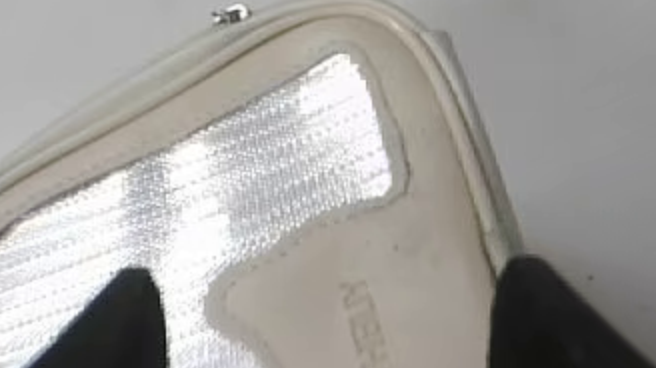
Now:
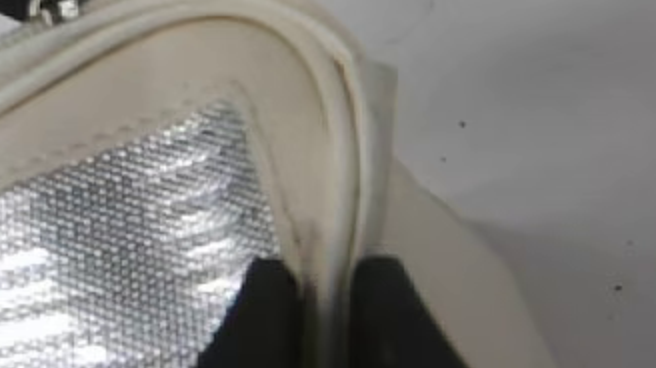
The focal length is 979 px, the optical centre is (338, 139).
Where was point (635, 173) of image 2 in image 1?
[592, 182]
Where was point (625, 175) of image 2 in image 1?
[585, 184]
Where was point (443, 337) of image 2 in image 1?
on the gripper
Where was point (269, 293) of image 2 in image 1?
on the gripper
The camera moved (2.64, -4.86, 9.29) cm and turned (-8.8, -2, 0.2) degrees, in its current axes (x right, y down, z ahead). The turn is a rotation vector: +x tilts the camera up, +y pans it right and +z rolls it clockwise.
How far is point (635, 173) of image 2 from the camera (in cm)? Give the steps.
In image 1: (592, 182)
Lens distortion: small
Without the rotation = (592, 182) rotated by (8.8, 2, -0.2) degrees = (630, 30)
Disparity in y = 30 − 173 = -143 px
Pixels from centre = 30 − 139 = -109 px
Depth = (focal length × move down − pixels from centre × move ahead) / disparity = (979 × (-4.86) − (-109) × 9.29) / (-143) = (-4757.94 − (-1012.61)) / (-143) = -3745.33 / (-143) = 26.2 cm
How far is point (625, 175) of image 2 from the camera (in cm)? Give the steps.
In image 1: (585, 184)
Lens distortion: small
Without the rotation = (585, 184) rotated by (8.8, 2, -0.2) degrees = (623, 32)
Disparity in y = 32 − 175 = -143 px
Pixels from centre = 32 − 139 = -107 px
Depth = (focal length × move down − pixels from centre × move ahead) / disparity = (979 × (-4.86) − (-107) × 9.29) / (-143) = (-4757.94 − (-994.03)) / (-143) = -3763.91 / (-143) = 26.3 cm
